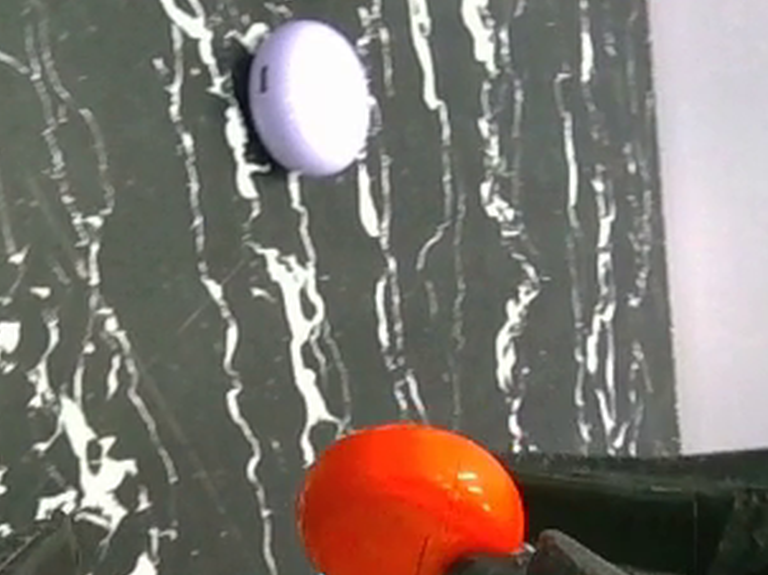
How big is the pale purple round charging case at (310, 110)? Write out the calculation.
True size: about 4.7 cm
Opposite edges: (310, 21), (310, 174)
Apparent size = 174 - 21 = 153 px
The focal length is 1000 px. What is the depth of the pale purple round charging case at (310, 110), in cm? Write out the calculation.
Distance from the camera = focal length * true size / apparent size = 1000 * 4.7 / 153 = 30.7 cm
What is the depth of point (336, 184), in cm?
35.8
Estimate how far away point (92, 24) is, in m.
0.268
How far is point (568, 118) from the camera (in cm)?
52.1
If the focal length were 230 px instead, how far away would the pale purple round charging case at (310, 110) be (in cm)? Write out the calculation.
Distance from the camera = focal length * true size / apparent size = 230 * 4.7 / 153 = 7.1 cm
